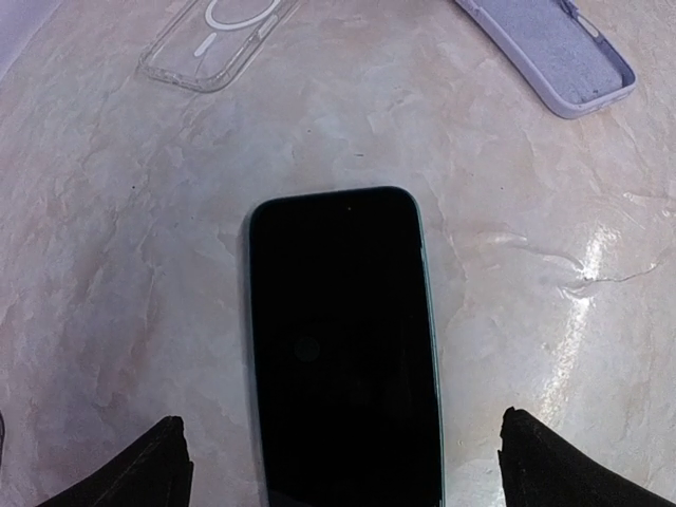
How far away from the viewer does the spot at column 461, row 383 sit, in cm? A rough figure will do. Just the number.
14
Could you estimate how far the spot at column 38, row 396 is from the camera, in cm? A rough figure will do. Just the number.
15
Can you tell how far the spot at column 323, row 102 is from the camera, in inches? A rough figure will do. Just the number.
7
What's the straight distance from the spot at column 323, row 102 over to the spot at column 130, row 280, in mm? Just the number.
131
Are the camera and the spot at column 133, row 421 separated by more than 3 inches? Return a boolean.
true
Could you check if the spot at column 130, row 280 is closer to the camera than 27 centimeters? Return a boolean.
true
